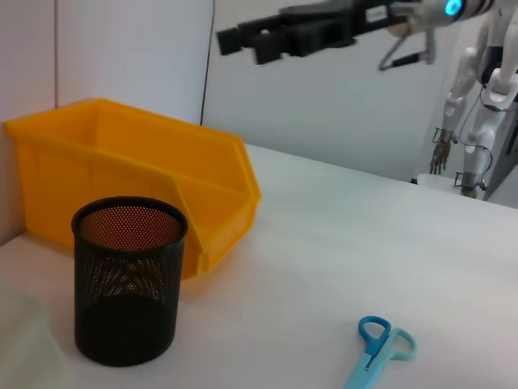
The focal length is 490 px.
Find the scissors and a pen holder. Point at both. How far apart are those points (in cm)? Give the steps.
Scissors: pixel (380, 352), depth ≈ 41.7 cm
Pen holder: pixel (128, 238), depth ≈ 40.7 cm
Offset in the image plane ≈ 23.1 cm
Depth offset = 41.7 - 40.7 = 1.0 cm
Distance = √(offset in the image plane² + depth offset²) = √(23.1² + 1.0²) = 23.1 cm
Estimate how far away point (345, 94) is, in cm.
83.4
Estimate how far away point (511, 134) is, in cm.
190.4
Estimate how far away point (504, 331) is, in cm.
48.3
